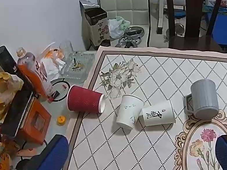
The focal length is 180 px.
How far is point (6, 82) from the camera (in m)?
0.453
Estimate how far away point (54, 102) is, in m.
0.604
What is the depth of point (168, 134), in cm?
50.7
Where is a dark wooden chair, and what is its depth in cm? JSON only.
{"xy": [193, 11], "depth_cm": 114.6}
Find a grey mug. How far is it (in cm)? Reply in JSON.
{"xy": [203, 99], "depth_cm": 48.9}
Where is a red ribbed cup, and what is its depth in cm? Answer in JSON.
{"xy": [85, 99], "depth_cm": 52.3}
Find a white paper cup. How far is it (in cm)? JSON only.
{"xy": [128, 111], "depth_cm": 49.9}
